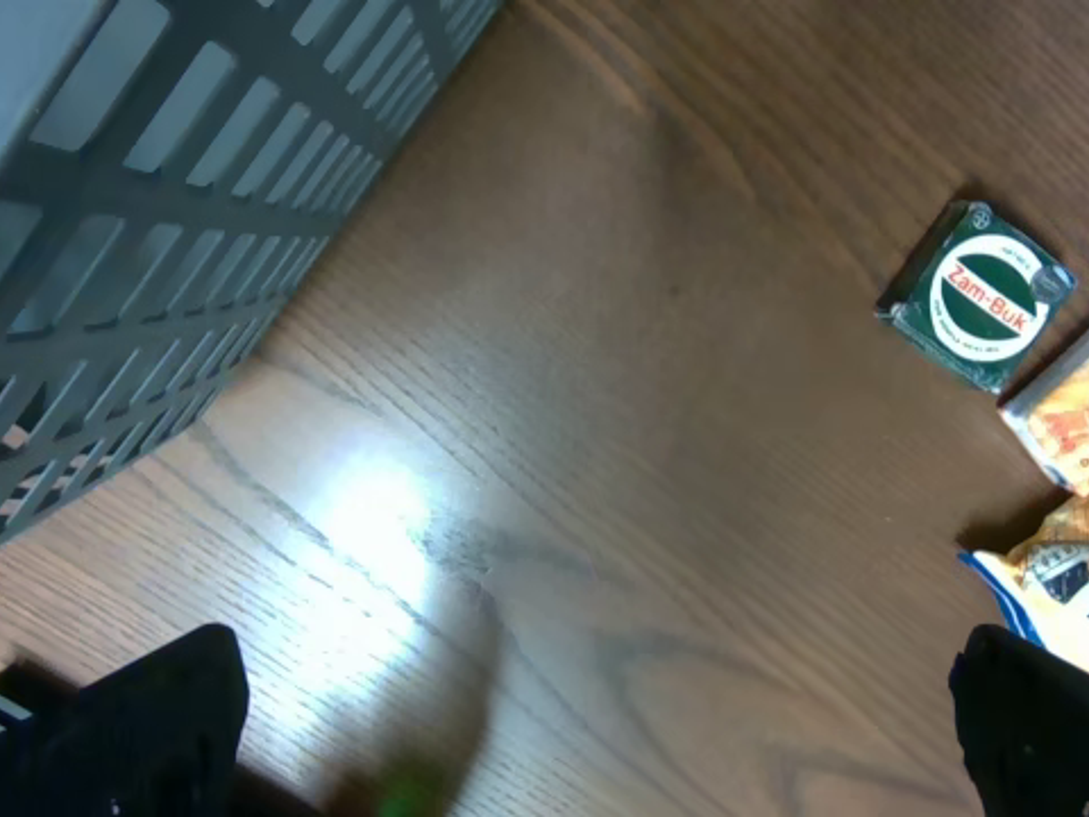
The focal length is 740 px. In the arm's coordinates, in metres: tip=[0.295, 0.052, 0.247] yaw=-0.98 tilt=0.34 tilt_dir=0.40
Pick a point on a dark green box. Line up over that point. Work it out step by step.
Dark green box: pixel (978, 291)
Spot straight below the gripper: (554, 415)
Error right in the image ≈ 0.188 m
Error up in the image ≈ 0.059 m
Image right, in the arm's axes = (cos(yaw), sin(yaw)) = (cos(-0.98), sin(-0.98)) = (0.557, -0.830)
Image up, in the arm's axes = (-sin(yaw), cos(yaw)) = (0.830, 0.557)
Move = error right * image right + error up * image up = 0.188 * (0.557, -0.830) + 0.059 * (0.830, 0.557) = (0.154, -0.123) m
Goal = tip + move = (0.295, 0.052) + (0.154, -0.123) = (0.449, -0.071) m
Distance to move = sqrt(0.154^2 + (-0.123)^2) = 0.197 m
Lined up before the move (within 0.02 m)? 0.197 >= 0.02, so no
